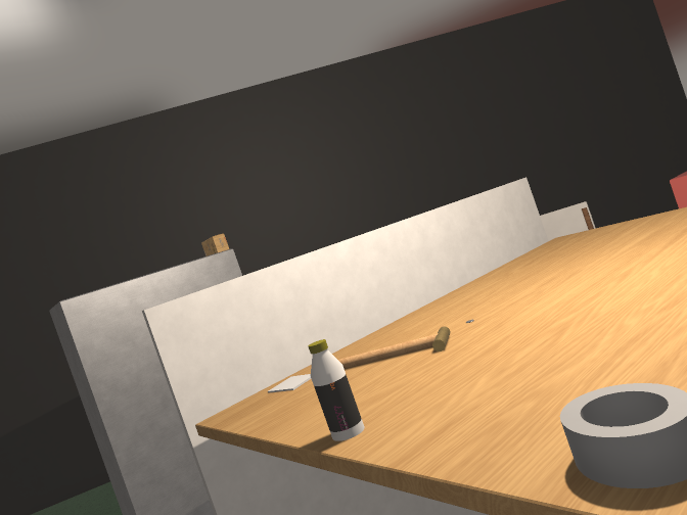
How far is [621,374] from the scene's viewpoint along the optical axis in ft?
2.261

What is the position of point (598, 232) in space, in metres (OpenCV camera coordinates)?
(0.983, -0.097, 1.997)

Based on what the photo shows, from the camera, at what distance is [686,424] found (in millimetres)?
449

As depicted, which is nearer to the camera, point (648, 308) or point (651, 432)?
point (651, 432)

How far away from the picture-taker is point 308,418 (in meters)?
0.942

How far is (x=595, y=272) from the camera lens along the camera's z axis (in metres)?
1.338

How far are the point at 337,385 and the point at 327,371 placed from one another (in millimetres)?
27

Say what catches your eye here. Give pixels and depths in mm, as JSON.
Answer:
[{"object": "tile", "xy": [290, 383], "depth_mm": 1237}, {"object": "hammer", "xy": [400, 348], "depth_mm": 1160}, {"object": "bottle", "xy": [334, 393], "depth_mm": 776}]

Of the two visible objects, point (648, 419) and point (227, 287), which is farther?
point (227, 287)

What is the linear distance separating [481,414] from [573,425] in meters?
0.222

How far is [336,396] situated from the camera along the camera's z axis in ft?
2.548

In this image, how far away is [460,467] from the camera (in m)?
0.586

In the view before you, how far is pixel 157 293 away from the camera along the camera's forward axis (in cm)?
208.9

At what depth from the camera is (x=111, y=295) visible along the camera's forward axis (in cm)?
197.7

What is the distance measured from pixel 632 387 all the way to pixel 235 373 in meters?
0.979

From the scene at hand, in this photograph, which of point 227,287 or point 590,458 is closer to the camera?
point 590,458

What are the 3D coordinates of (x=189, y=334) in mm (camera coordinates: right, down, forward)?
(-390, 194, 1250)

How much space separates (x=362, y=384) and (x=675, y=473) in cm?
65.0
